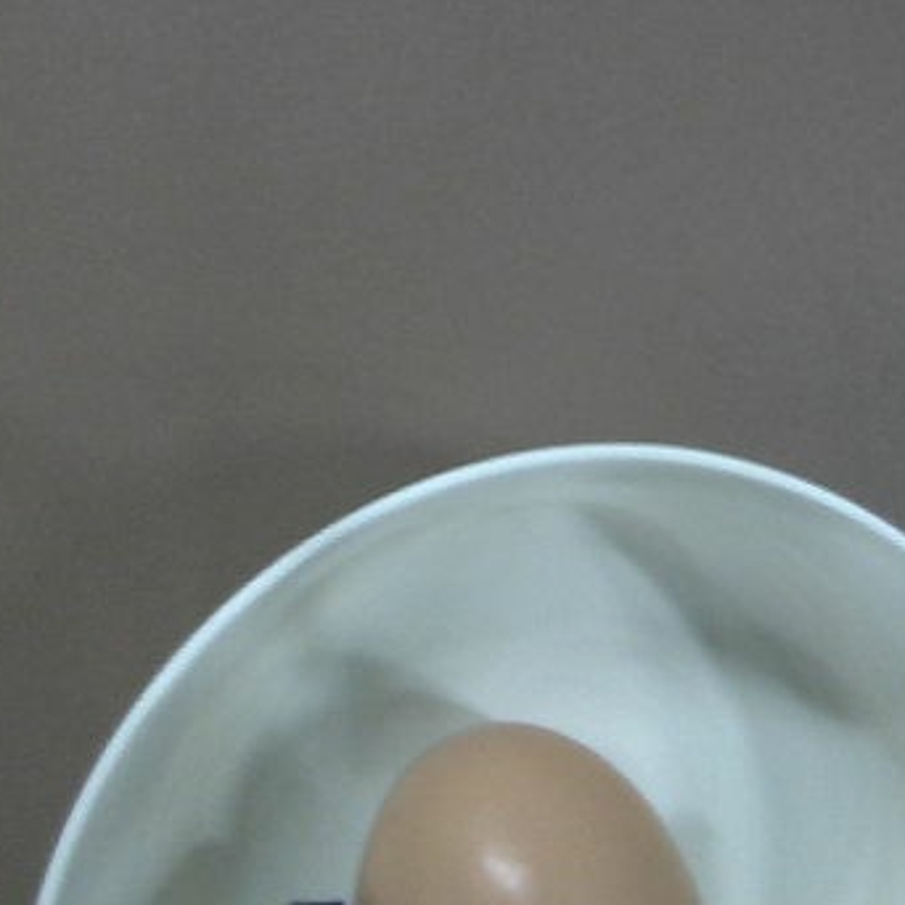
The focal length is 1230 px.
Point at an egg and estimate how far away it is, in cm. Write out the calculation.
Location: (509, 813)
Endpoints: (379, 813), (654, 813)
Span in the image = 654 - 379 = 275 px
Real span: about 3.3 cm
Distance = focal length * real span / span in the image = 1230 * 3.3 / 275 = 14.8 cm
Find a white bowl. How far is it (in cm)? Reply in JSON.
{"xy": [832, 721], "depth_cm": 16.9}
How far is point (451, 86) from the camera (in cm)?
17.7
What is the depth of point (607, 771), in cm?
15.0
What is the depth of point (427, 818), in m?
0.14
